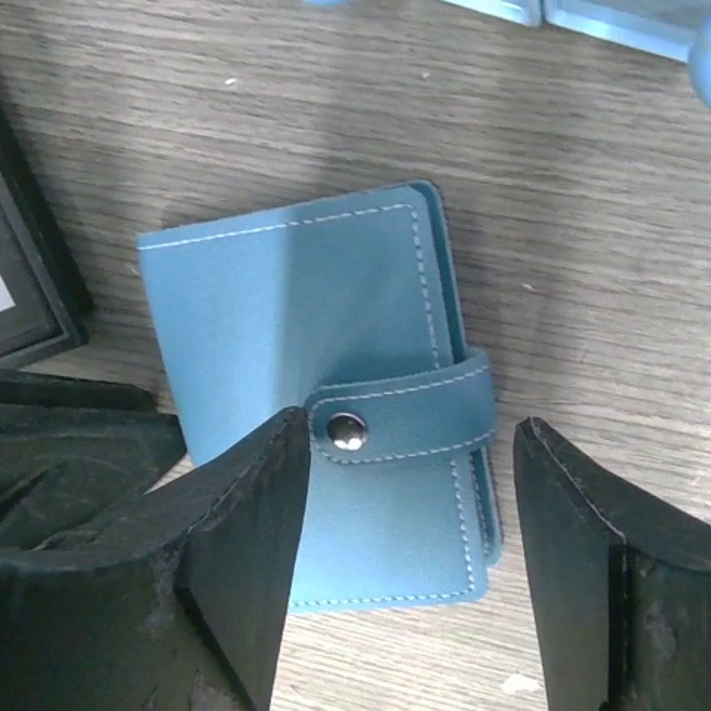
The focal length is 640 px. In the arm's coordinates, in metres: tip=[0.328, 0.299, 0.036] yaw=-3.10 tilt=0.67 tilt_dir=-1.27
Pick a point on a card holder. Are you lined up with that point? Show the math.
Card holder: pixel (302, 292)
Spot straight below the gripper: (409, 429)
Offset right in the image ≈ -0.024 m
Offset up in the image ≈ 0.032 m
Image right, in the arm's axes = (cos(yaw), sin(yaw)) = (cos(-3.10), sin(-3.10)) = (-0.999, -0.042)
Image up, in the arm's axes = (-sin(yaw), cos(yaw)) = (0.042, -0.999)
Move = offset right * image right + offset up * image up = -0.024 * (-0.999, -0.042) + 0.032 * (0.042, -0.999) = (0.025, -0.031) m
Goal = tip + move = (0.328, 0.299) + (0.025, -0.031) = (0.353, 0.268) m
Length of the move = sqrt(0.025^2 + (-0.031)^2) = 0.040 m
Lined up (within 0.02 m)? 0.040 >= 0.02, so no
